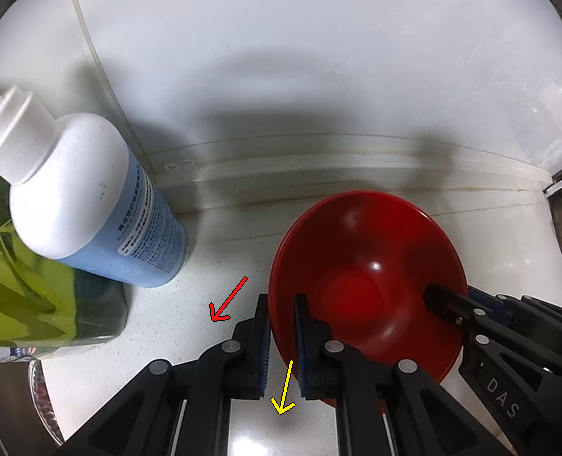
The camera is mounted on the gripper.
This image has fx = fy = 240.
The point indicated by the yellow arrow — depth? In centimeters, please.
13.6 cm
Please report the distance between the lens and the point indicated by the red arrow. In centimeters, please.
15.8 cm
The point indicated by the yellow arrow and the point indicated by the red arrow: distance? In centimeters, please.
8.7 cm
